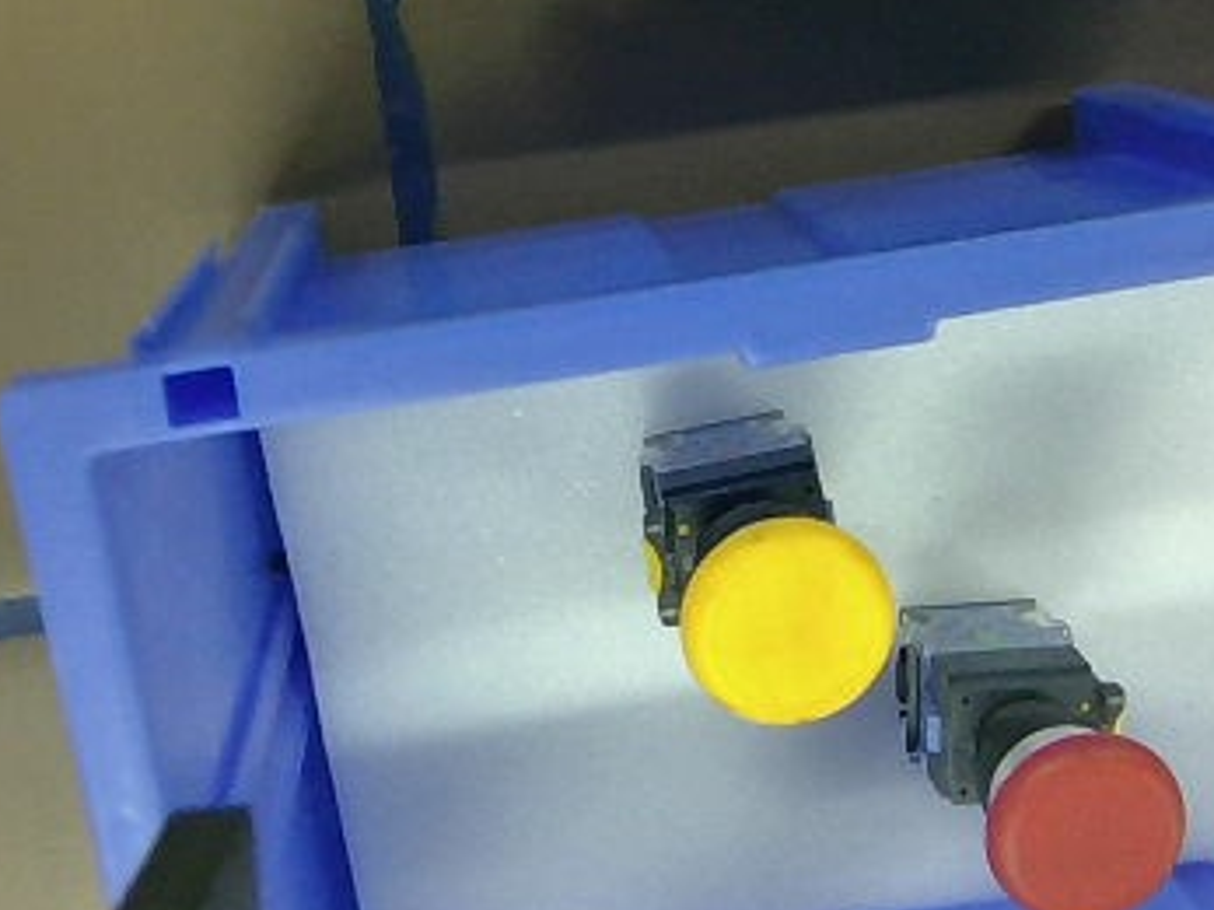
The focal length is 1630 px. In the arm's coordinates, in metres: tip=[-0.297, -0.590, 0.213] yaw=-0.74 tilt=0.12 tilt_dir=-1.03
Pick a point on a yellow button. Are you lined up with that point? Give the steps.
Yellow button: at (792, 607)
Going straight down, the gripper lands at: (575, 384)
Error right in the picture ≈ 0.033 m
Error up in the picture ≈ -0.029 m
Picture right, in the arm's axes = (cos(yaw), sin(yaw)) = (cos(-0.74), sin(-0.74)) = (0.738, -0.674)
Picture up, in the arm's axes = (-sin(yaw), cos(yaw)) = (0.674, 0.738)
Move = error right × picture right + error up × picture up = 0.033 × (0.738, -0.674) + (-0.029) × (0.674, 0.738) = (0.005, -0.044) m
New position = tip + move = (-0.297, -0.590) + (0.005, -0.044) = (-0.292, -0.634) m
Distance to move = √(0.005² + (-0.044)²) = 0.044 m
Lined up (within 0.02 m)? 0.044 ≥ 0.02, so no
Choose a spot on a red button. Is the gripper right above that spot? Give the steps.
Red button: at (1086, 824)
Going straight down, the gripper lands at: (575, 384)
Error right in the picture ≈ 0.091 m
Error up in the picture ≈ -0.077 m
Picture right, in the arm's axes = (cos(yaw), sin(yaw)) = (cos(-0.74), sin(-0.74)) = (0.738, -0.674)
Picture up, in the arm's axes = (-sin(yaw), cos(yaw)) = (0.674, 0.738)
Move = error right × picture right + error up × picture up = 0.091 × (0.738, -0.674) + (-0.077) × (0.674, 0.738) = (0.015, -0.118) m
New position = tip + move = (-0.297, -0.590) + (0.015, -0.118) = (-0.282, -0.708) m
Distance to move = √(0.015² + (-0.118)²) = 0.119 m
Lined up (within 0.02 m)? 0.119 ≥ 0.02, so no
